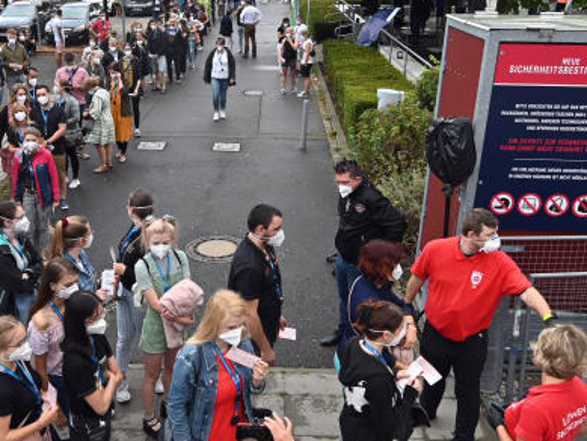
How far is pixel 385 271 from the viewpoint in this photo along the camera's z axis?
5.20m

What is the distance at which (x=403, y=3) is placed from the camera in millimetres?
29778

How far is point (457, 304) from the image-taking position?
5230 millimetres

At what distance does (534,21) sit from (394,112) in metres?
4.01

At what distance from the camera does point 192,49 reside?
25.4 meters

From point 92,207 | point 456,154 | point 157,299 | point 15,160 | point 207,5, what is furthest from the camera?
point 207,5

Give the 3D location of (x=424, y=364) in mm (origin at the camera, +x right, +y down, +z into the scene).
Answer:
(742, 841, 4318)

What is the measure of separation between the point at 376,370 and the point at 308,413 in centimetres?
246

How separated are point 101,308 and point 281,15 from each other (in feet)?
138

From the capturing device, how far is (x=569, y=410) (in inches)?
146

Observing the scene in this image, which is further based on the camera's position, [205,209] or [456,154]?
[205,209]

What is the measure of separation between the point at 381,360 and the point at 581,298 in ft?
12.1

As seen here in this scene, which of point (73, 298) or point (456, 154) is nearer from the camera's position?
point (73, 298)

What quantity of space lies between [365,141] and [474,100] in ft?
15.7

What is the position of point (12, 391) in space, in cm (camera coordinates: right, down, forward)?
(-149, 91, 363)

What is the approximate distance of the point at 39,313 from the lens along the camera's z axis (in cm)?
425

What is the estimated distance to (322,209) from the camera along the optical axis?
1148 cm

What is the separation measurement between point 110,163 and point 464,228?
894 cm

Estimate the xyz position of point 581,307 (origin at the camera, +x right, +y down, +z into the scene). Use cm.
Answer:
(261, 81, 708)

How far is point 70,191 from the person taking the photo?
461 inches

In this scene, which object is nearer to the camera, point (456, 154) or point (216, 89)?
point (456, 154)

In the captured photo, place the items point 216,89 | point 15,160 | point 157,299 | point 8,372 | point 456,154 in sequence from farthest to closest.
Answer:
point 216,89 → point 15,160 → point 456,154 → point 157,299 → point 8,372

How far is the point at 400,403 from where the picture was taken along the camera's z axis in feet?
13.8
